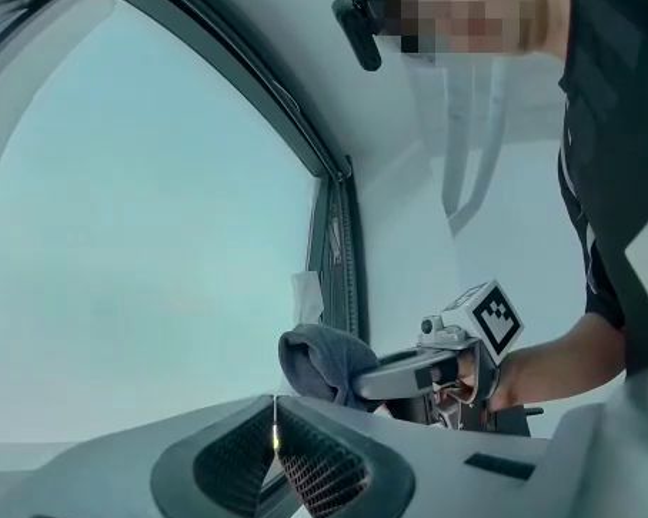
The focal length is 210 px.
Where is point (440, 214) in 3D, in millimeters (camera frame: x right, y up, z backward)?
(343, 134, -632)

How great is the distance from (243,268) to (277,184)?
25.8 centimetres

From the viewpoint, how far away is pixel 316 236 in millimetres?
698

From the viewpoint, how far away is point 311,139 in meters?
0.603

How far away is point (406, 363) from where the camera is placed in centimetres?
19.0

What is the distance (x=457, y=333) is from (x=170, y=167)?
0.444 metres

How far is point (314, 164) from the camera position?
2.303 feet

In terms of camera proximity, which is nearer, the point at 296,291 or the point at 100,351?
the point at 100,351

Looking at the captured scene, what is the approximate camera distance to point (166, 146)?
276mm

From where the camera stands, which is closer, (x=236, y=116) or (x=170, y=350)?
(x=170, y=350)

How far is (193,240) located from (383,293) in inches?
20.62

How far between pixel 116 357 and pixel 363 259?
65.5cm

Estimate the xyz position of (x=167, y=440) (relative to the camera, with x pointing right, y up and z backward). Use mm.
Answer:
(-50, -61, -44)

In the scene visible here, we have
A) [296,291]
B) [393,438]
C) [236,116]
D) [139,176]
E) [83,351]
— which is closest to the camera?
[393,438]

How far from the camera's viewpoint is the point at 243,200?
0.441m

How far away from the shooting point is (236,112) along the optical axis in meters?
0.424

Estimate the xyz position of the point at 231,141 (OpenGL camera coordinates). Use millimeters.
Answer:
(-183, 258, -413)

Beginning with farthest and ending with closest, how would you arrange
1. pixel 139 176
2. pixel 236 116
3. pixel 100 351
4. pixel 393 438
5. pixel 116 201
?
pixel 236 116 > pixel 139 176 > pixel 116 201 > pixel 100 351 > pixel 393 438

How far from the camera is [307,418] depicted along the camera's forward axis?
7.3 cm

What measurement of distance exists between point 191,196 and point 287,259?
313 millimetres

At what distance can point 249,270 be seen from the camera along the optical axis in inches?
17.59

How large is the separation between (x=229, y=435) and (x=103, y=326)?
274mm

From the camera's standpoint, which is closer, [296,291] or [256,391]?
[256,391]
